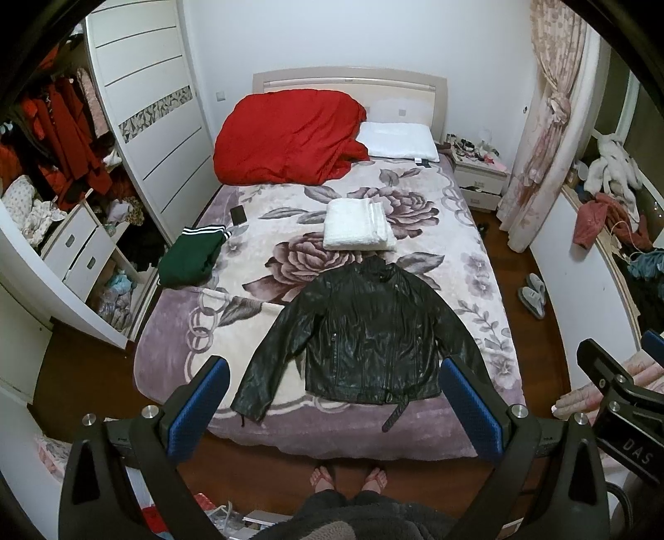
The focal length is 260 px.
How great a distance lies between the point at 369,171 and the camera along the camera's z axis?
1.51 meters

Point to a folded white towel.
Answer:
(358, 224)

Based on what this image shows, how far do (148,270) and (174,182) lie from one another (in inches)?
29.30

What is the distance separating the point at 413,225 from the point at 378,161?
2.084 ft

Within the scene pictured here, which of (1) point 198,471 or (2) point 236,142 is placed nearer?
(1) point 198,471

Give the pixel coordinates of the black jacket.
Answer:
(365,331)

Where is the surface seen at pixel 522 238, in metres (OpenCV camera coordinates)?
(1.483, -0.325, 1.584)

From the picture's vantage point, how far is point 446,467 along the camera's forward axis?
3.077 feet

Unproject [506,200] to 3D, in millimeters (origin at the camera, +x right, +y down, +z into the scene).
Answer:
(1457, -663, 1720)

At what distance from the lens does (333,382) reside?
0.74 meters

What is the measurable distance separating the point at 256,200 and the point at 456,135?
5.649 feet

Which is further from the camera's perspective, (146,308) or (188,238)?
(146,308)

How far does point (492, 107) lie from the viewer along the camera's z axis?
143.7 centimetres

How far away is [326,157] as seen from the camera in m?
1.42

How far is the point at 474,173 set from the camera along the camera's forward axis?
1.67 metres

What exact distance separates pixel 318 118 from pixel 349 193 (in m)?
0.58

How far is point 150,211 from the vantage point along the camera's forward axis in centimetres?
148.7

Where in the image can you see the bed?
[174,373]

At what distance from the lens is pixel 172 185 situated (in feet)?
5.35

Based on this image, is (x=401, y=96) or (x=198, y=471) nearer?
(x=198, y=471)
